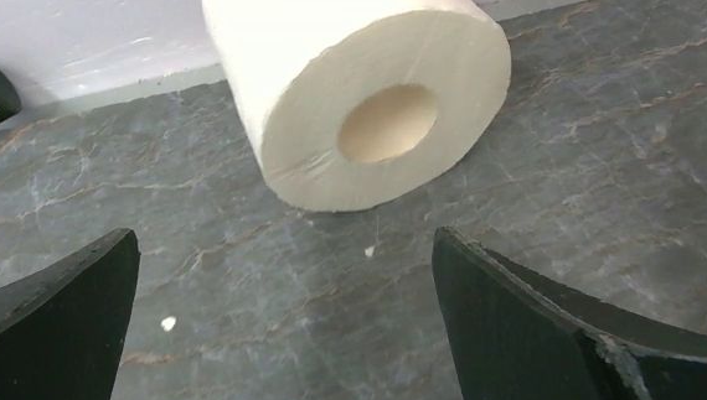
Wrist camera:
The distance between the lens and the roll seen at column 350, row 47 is 7 inches.
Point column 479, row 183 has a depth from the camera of 9 inches.
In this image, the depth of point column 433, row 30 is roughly 7 inches.
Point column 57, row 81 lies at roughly 14 inches from the camera.
